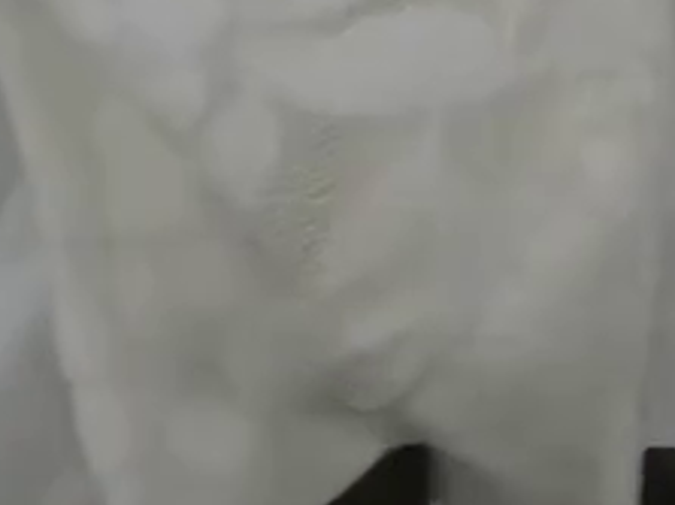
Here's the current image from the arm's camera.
I want to know how far the spot at (292, 322) is from the camera. Report lengths in centimeters. Leave out the unit.
12.3
The spot at (491, 176) — depth? Report lengths in centimeters. Leave out the unit.
12.3
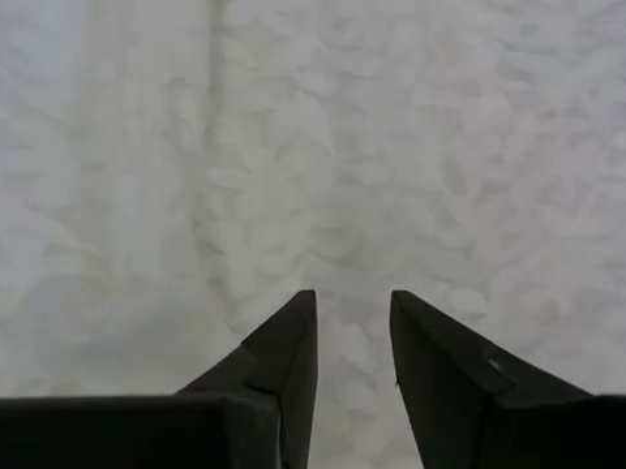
I want to know how far the spot at (432, 366) is from the camera. Report lengths in centimeters. Leave out the unit.
7.6
The spot at (337, 421) — depth? Report lengths in centimeters. Leave out the unit.
15.7
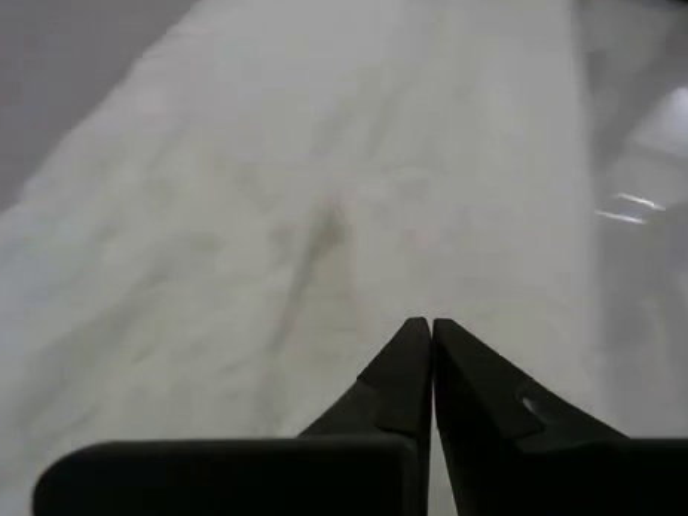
I want to know how far the spot at (291, 88) is from the camera. Report lengths in centimeters. Leave out the unit.
28.2
The spot at (321, 396) — depth? Report lengths in centimeters. Leave out the unit.
17.5
